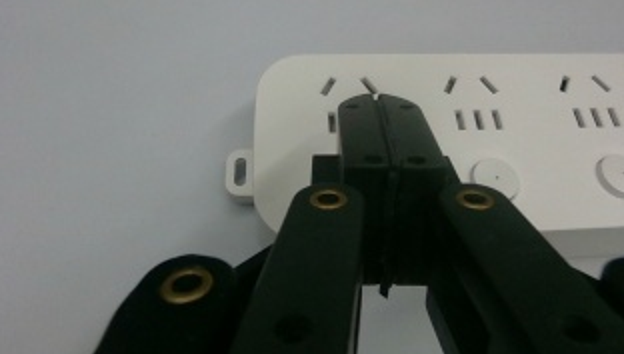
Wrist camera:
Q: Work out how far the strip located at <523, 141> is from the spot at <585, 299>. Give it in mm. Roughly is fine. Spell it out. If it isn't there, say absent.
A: Ninety-four millimetres
